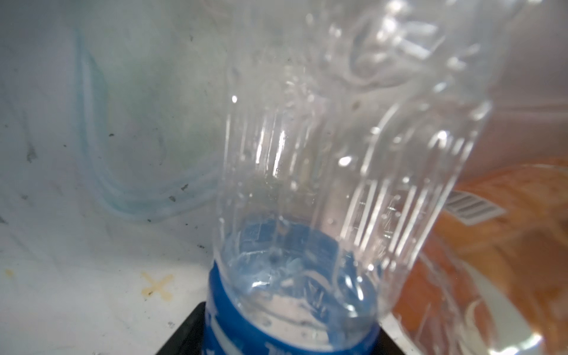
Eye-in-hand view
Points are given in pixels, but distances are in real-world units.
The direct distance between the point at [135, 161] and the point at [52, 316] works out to 12.2 cm.
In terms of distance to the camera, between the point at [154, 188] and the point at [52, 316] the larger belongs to the point at [52, 316].
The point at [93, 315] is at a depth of 13.0 cm.
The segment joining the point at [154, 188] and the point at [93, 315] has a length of 9.8 cm.
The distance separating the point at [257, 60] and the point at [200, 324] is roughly 10.3 cm.
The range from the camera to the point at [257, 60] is 8.5 cm.
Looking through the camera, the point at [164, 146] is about 9.7 cm away.
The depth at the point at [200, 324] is 7.7 cm.
